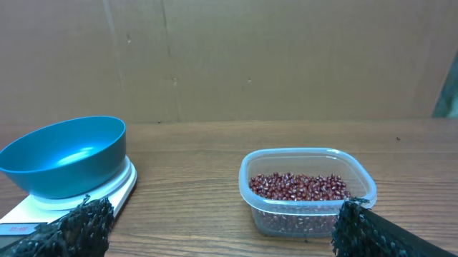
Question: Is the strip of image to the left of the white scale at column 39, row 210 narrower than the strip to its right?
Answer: yes

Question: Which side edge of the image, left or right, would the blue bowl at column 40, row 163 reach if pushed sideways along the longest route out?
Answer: right

